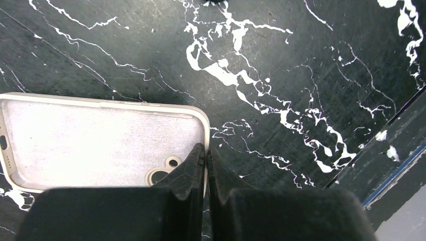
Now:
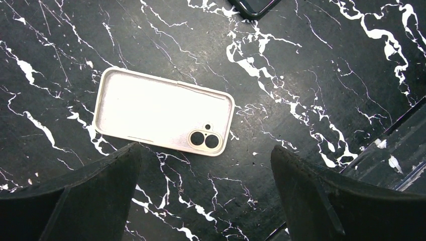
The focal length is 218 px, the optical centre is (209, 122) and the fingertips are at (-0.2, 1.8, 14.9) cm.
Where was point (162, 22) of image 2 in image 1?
[74, 23]
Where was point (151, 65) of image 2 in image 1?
[77, 94]
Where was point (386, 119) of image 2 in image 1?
[389, 109]
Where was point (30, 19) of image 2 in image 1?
out of view
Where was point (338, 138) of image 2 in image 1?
[336, 140]
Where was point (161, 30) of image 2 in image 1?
[77, 37]
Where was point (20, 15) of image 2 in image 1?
out of view
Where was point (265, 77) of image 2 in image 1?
[246, 84]
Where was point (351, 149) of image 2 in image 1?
[349, 149]
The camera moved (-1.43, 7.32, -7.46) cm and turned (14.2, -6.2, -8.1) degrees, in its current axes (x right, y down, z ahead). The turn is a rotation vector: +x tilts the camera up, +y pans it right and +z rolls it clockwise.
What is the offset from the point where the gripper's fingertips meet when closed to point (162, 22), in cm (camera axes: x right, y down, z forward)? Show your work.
Match in image 1: (74, 23)
Lens distortion: small
With the camera's turn undone = (74, 23) rotated by (-14.2, 6.2, 8.1) degrees = (123, 72)
Disparity in y = 72 − 22 = 50 px
Pixels from centre = 72 − 122 = -50 px
Depth = (focal length × move down − pixels from centre × move ahead) / disparity = (218 × 7.32 − (-50) × (-7.46)) / 50 = (1595.76 − 373) / 50 = 1222.76 / 50 = 24.5 cm
Right of the camera = (x − centre x) × depth / focal length = (162 − 209) × 24.5 / 218 = -5.3 cm
Down from the camera = (y − centre y) × depth / focal length = (22 − 122) × 24.5 / 218 = -11.2 cm
From the fingertips = (right, down, depth) − fingertips = (-5.3, -11.2, 24.5) − (-0.2, 1.8, 14.9) = (-5.1, -13.0, 9.6) cm
Would the fingertips close on that exact spot? no
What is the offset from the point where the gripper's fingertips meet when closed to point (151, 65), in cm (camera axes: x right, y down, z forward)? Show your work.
Match in image 1: (77, 94)
Lens distortion: small
With the camera's turn undone = (77, 94) rotated by (-14.2, 6.2, 8.1) degrees = (110, 133)
Disparity in y = 133 − 65 = 68 px
Pixels from centre = 133 − 122 = 11 px
Depth = (focal length × move down − pixels from centre × move ahead) / disparity = (218 × 7.32 − 11 × (-7.46)) / 68 = (1595.76 − (-82.06)) / 68 = 1677.82 / 68 = 24.7 cm
Right of the camera = (x − centre x) × depth / focal length = (151 − 209) × 24.7 / 218 = -6.6 cm
Down from the camera = (y − centre y) × depth / focal length = (65 − 122) × 24.7 / 218 = -6.5 cm
From the fingertips = (right, down, depth) − fingertips = (-6.6, -6.5, 24.7) − (-0.2, 1.8, 14.9) = (-6.4, -8.3, 9.8) cm
Would the fingertips close on that exact spot? no
